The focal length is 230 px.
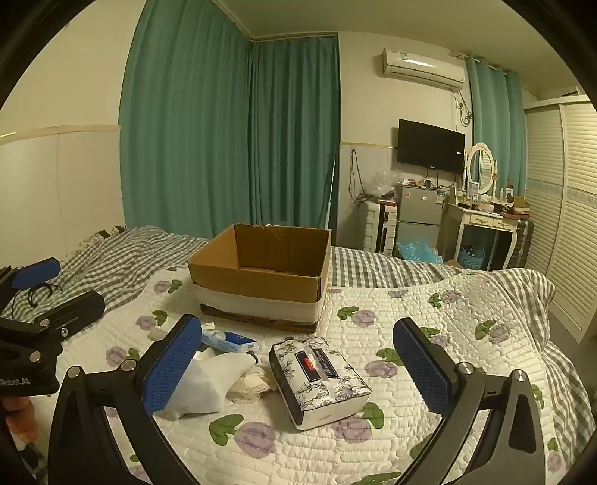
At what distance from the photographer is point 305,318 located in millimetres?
344

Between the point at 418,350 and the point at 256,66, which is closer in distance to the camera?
the point at 418,350

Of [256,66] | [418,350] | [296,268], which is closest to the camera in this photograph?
[418,350]

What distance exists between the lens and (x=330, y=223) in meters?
2.288

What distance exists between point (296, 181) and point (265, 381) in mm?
2184

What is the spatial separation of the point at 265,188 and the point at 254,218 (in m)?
0.328

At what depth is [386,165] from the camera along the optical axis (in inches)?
77.48

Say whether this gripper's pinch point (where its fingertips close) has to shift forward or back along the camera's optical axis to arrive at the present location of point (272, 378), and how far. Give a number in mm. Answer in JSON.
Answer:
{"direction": "forward", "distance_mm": 122}

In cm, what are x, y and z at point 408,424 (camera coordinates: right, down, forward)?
(13.3, 20.9, 19.3)

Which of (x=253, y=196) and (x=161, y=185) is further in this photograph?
(x=253, y=196)

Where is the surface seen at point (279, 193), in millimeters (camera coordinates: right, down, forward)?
(-193, -588, 2328)

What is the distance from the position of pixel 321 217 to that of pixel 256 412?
2.190 meters

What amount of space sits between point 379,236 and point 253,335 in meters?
1.655

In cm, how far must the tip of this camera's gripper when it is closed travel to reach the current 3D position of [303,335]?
25.1

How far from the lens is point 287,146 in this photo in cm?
213.7

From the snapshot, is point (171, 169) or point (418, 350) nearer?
point (418, 350)

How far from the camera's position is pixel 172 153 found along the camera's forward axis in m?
1.130

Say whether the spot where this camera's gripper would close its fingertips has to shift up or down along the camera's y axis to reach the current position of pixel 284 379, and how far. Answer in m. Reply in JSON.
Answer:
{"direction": "down", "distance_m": 0.107}

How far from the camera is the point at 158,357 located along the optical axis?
6.6 centimetres

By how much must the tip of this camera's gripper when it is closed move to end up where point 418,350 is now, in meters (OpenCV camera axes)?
(0.047, 0.004, -0.052)

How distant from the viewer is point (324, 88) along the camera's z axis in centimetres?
186.7

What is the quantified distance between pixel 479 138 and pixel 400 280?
7.503ft

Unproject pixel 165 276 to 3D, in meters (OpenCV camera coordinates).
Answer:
(-0.309, 0.060, 0.469)

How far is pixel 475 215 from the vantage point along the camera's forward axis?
1.539 meters

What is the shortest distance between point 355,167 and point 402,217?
26.93 inches

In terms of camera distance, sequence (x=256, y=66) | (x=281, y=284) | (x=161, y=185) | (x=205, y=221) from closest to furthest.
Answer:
(x=281, y=284) → (x=161, y=185) → (x=205, y=221) → (x=256, y=66)

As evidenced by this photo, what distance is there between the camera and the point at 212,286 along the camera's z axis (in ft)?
1.133
